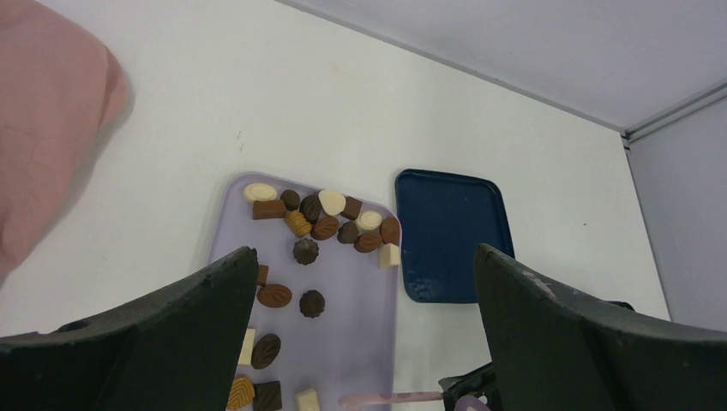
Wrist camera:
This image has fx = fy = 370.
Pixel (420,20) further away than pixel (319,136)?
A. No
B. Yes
B
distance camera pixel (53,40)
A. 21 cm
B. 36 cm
B
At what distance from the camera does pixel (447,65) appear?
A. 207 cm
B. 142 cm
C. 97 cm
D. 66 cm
D
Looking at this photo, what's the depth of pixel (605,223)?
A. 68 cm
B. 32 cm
A
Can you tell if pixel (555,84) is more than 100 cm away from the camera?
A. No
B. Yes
A
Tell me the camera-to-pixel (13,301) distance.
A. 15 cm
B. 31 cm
B
